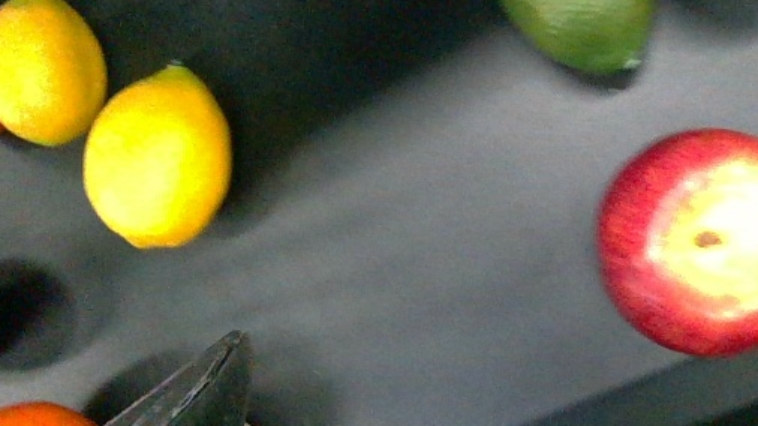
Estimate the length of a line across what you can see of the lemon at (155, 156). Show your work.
Real span ≈ 7.7 cm
Edges: (118, 94), (200, 231)
Span in pixels = √((200 - 118)² + (231 - 94)²) = 160 px
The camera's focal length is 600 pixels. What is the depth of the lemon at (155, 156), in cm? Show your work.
Distance from the camera = focal length · real span / span in pixels = 600 · 7.7 / 160 = 28.9 cm
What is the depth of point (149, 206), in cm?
27.5
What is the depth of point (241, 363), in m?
0.095
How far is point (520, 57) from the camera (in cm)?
26.8
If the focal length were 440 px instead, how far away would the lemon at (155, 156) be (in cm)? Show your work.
Distance from the camera = focal length · real span / span in pixels = 440 · 7.7 / 160 = 21.2 cm
